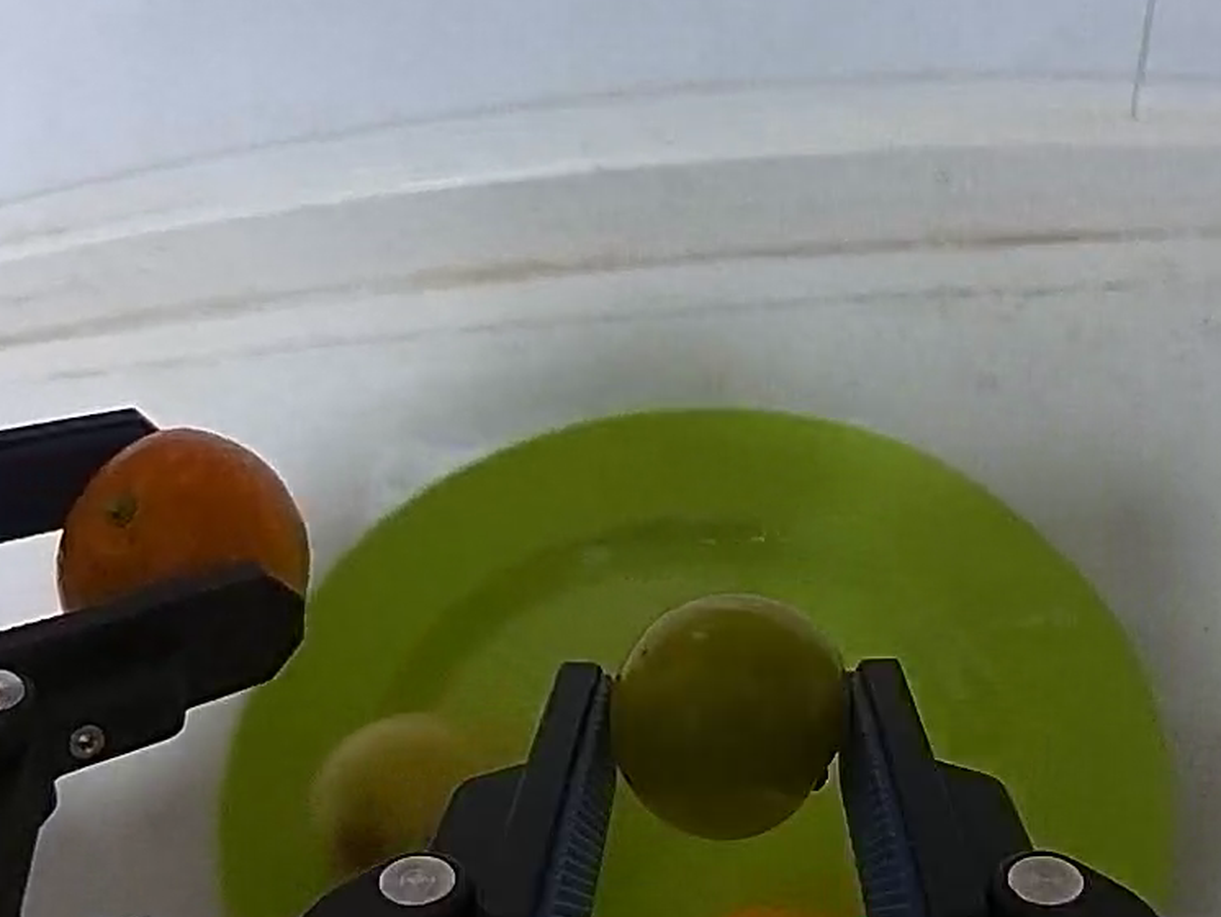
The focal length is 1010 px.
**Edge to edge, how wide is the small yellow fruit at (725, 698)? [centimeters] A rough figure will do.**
3

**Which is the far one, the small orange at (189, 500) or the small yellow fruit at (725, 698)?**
small orange

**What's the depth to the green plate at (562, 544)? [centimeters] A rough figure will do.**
27

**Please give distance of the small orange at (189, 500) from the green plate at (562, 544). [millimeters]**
144

